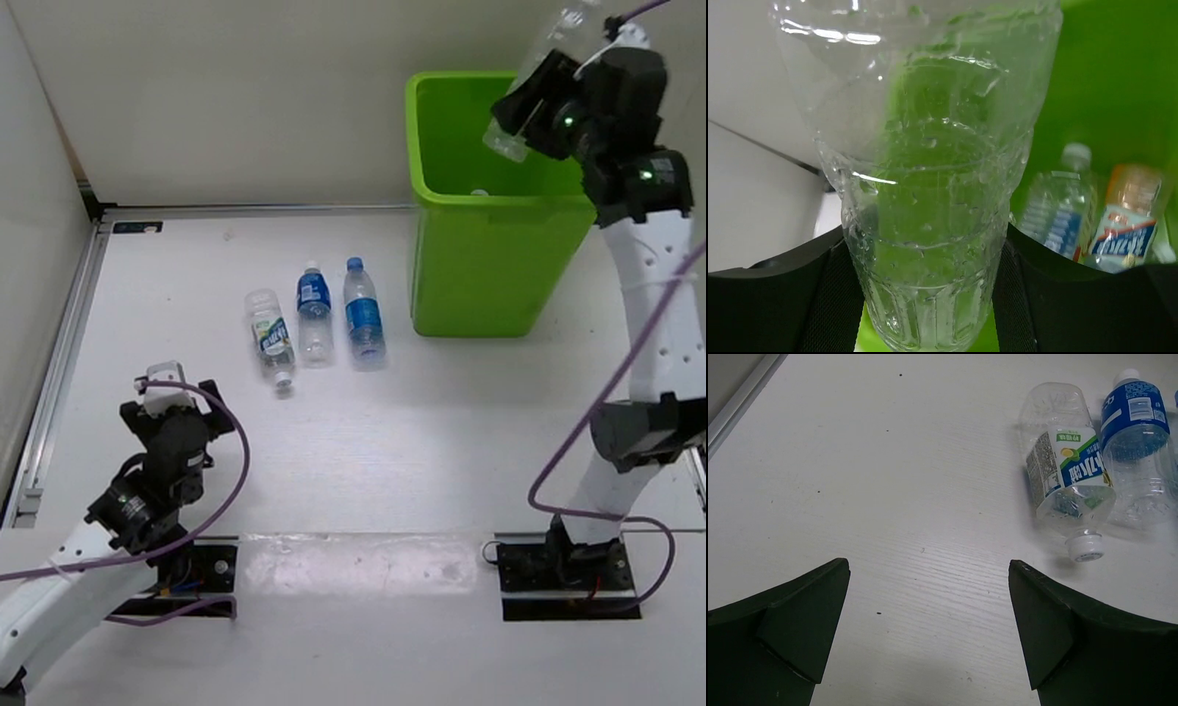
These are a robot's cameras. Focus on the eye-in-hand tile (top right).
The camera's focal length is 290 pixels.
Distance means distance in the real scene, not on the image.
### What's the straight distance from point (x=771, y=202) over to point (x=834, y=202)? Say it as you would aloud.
eighteen centimetres

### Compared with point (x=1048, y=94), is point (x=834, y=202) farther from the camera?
yes

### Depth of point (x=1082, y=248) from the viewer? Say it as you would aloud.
thirty-eight centimetres

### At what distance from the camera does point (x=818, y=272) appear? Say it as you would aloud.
eight centimetres

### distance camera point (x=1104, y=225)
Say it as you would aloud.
thirty-eight centimetres

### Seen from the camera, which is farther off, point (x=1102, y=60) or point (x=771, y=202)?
point (x=771, y=202)

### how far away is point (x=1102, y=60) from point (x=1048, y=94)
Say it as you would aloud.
six centimetres

